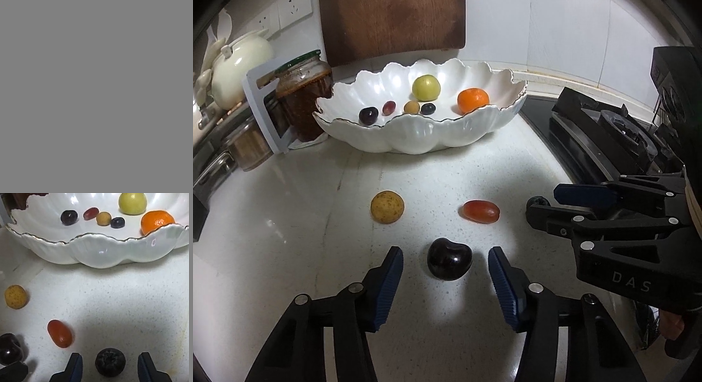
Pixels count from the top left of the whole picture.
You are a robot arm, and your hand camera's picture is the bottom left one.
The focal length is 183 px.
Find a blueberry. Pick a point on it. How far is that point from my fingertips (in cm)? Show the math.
Where the fingertips would meet: at (111, 358), depth ≈ 12.9 cm
Blueberry: at (110, 361), depth ≈ 12.7 cm
Ahead = object depth − fingertip depth = 12.7 − 12.9 = -0.2 cm
Right of the fingertips ≈ -0.1 cm
Down from the fingertips ≈ 0.2 cm
Distance = √(ahead² + right² + down²) = √((-0.2)² + (-0.1)² + 0.2²) = 0.3 cm
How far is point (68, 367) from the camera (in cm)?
9.9
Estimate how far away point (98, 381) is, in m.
0.13
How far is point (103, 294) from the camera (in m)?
0.18
